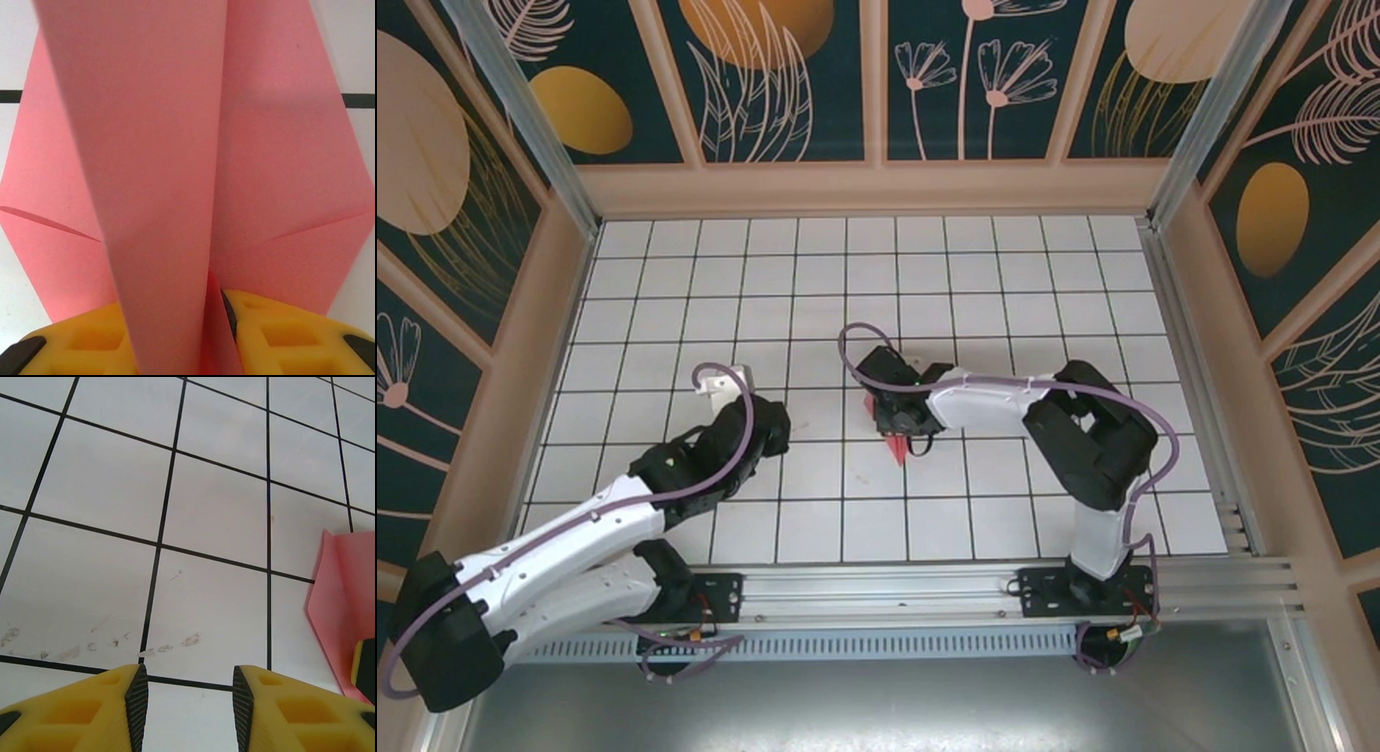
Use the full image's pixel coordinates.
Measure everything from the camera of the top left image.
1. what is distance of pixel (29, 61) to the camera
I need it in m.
0.091m.
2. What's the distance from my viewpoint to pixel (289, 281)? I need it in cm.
8.7cm.
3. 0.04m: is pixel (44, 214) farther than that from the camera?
Yes.
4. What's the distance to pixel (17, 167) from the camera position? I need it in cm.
9.3cm.
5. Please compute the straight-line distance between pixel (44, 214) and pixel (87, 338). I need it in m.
0.041m.
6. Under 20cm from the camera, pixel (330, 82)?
Yes.
